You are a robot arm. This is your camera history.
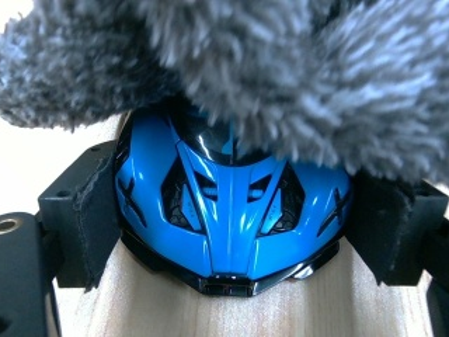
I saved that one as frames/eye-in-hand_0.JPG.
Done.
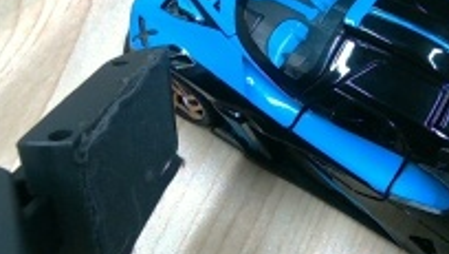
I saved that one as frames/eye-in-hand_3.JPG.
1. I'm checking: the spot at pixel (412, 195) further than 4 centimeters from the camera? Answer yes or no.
yes
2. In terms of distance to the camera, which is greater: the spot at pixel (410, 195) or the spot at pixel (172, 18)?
the spot at pixel (172, 18)
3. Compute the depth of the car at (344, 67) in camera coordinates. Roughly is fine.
10 centimeters
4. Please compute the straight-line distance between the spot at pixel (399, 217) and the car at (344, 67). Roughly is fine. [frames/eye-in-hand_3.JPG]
3 centimeters
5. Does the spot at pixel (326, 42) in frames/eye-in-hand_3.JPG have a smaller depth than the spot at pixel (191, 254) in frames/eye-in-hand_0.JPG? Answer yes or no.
no
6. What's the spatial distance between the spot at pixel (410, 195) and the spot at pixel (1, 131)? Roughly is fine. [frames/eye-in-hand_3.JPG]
11 centimeters
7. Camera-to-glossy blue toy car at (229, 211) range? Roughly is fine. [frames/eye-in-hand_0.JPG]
7 centimeters
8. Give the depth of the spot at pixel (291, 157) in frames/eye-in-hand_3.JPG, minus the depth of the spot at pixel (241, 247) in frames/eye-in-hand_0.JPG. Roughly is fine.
3 centimeters
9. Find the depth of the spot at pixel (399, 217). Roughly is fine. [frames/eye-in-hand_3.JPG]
9 centimeters
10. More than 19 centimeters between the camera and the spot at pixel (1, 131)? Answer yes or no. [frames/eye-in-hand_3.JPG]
no
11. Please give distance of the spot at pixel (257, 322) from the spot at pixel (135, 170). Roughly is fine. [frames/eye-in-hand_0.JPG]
6 centimeters
